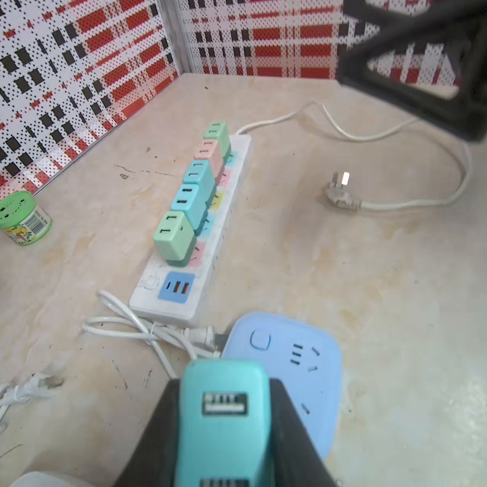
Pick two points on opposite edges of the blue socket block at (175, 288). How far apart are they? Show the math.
True span ≈ 3.1 cm
Edge pixels: (171, 301), (180, 272)
Apparent span = √((180 - 171)² + (301 - 272)²) = 30 px
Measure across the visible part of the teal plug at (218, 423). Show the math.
True span ≈ 2.4 cm
Edge pixels: (179, 423), (270, 423)
Apparent span = 270 - 179 = 91 px
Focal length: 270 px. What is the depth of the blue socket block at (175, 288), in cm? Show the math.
Distance = focal length · true span / apparent span = 270 · 3.1 / 30 = 27.9 cm
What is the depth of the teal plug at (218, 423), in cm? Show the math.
Distance = focal length · true span / apparent span = 270 · 2.4 / 91 = 7.1 cm
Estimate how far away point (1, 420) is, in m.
0.278
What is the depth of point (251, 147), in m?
0.445
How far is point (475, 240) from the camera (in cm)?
29.1
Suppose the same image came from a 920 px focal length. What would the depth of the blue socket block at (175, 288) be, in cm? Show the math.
Distance = focal length · true span / apparent span = 920 · 3.1 / 30 = 95.1 cm
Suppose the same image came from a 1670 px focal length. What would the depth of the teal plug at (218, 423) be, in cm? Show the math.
Distance = focal length · true span / apparent span = 1670 · 2.4 / 91 = 44.0 cm
